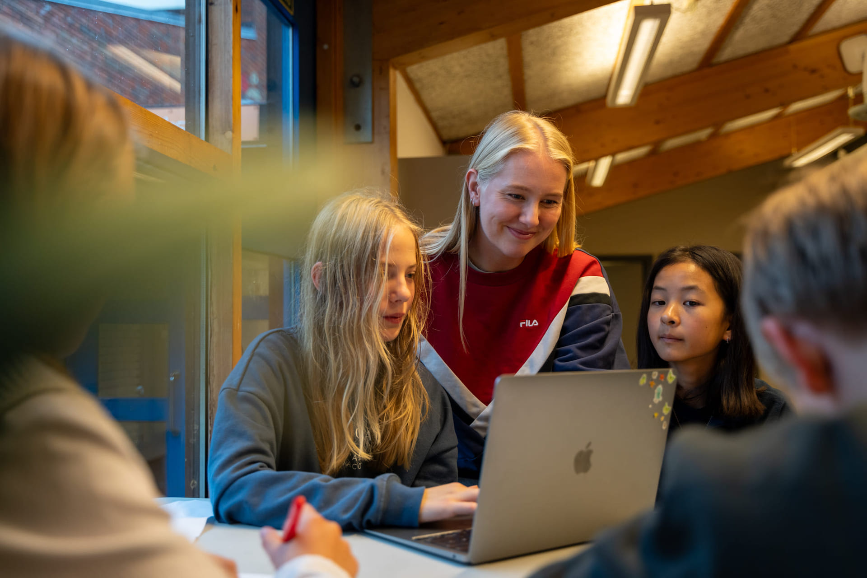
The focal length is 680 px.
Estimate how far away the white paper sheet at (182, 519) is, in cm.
115.8
